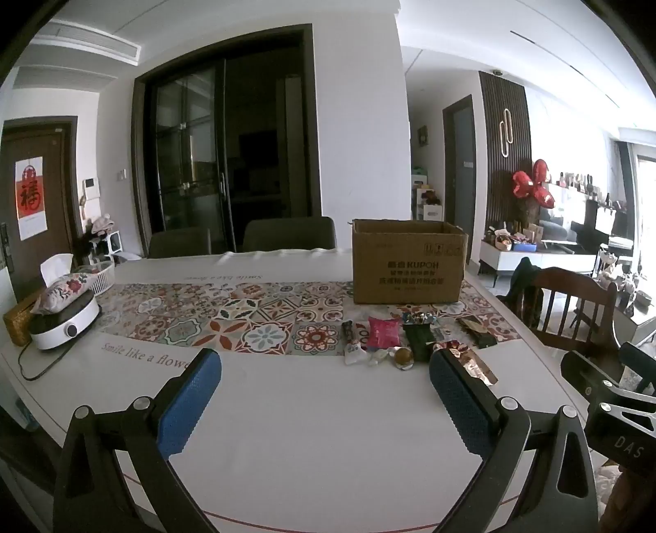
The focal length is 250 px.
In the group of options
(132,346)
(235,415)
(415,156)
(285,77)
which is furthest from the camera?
(415,156)

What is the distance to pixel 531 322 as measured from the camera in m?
0.527

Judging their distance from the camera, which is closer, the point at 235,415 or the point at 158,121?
the point at 235,415

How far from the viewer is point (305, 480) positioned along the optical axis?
18.9 cm

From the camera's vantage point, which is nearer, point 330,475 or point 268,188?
point 330,475

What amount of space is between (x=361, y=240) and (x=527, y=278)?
469 mm

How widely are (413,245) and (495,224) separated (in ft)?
8.276

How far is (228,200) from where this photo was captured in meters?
1.720

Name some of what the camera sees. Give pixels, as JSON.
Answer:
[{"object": "round white appliance", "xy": [65, 324]}, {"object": "floral fabric tissue holder", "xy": [61, 287]}]

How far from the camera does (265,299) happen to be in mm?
561

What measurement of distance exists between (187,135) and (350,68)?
1303 mm

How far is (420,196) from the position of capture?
3739mm

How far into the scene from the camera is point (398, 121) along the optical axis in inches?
53.41

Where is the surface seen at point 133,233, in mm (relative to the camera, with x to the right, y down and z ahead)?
(-1682, -399, 1715)

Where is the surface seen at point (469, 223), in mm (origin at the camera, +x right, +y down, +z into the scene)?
(1844, -703, 2797)

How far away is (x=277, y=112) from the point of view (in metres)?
1.543

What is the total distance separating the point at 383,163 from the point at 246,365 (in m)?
1.501

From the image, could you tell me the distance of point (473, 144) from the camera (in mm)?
2238
